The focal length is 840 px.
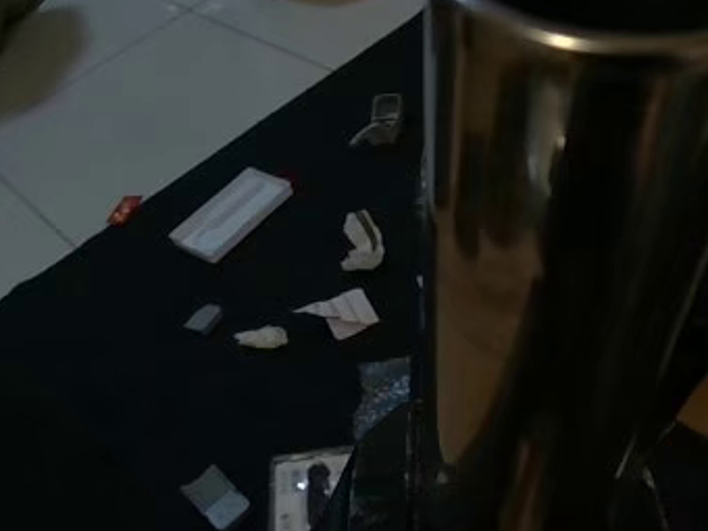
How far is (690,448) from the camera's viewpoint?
2.368 feet

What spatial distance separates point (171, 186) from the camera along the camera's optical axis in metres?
1.246

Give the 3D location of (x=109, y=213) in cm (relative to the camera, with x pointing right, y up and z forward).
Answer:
(-35.2, 7.3, 124.8)

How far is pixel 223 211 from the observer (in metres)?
1.162

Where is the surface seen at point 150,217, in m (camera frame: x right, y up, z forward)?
(-0.283, 0.065, 1.206)

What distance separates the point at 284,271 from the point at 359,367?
0.199m

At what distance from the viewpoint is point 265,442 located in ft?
2.826

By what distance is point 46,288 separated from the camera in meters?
1.157

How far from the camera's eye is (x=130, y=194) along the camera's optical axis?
4.160 ft

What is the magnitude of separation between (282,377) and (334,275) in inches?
6.13

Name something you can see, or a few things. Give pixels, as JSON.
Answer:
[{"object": "shiny open-ended metal tube", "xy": [590, 244]}]

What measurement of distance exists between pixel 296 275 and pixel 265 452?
0.256 meters

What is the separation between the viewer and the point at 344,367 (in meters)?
0.905

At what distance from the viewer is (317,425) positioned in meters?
0.859

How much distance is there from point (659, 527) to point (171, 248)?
43.50 inches
